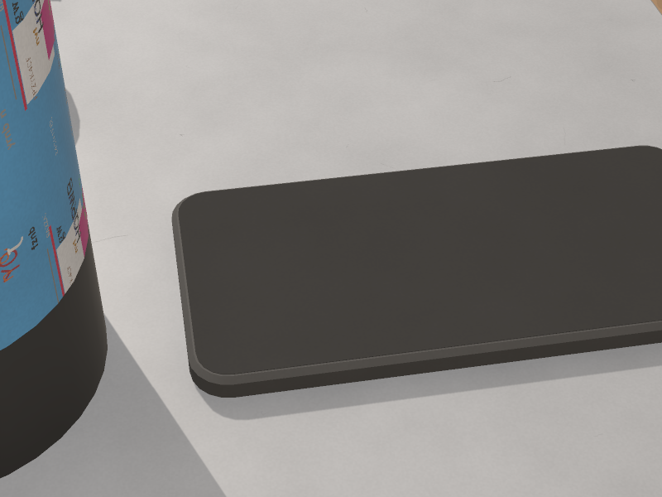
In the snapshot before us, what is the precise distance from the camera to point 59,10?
433 mm

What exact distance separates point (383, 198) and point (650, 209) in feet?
0.250

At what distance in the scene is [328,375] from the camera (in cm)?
30.4

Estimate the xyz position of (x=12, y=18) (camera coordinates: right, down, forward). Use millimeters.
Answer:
(-59, -43, 226)

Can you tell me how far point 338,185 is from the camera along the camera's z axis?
0.352 meters

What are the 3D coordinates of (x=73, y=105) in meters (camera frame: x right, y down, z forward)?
(-0.083, -0.046, 0.393)

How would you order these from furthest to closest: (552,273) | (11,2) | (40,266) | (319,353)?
(552,273) → (319,353) → (40,266) → (11,2)

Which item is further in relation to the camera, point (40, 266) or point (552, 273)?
point (552, 273)

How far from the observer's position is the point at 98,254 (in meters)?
0.342

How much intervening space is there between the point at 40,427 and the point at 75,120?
0.429ft

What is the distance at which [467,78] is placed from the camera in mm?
406

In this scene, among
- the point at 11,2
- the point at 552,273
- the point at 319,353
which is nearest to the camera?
the point at 11,2

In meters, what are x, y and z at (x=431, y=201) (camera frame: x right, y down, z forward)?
(0.029, -0.013, 0.348)

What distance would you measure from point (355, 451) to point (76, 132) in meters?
0.150

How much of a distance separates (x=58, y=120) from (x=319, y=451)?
10.1 cm

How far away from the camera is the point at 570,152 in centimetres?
36.5

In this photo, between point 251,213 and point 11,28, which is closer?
point 11,28

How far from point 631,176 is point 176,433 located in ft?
0.508

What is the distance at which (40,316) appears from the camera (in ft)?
0.879

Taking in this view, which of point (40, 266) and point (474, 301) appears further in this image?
point (474, 301)

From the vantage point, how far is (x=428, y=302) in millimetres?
318

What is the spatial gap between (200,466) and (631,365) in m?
0.114

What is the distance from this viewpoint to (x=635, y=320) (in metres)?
0.314
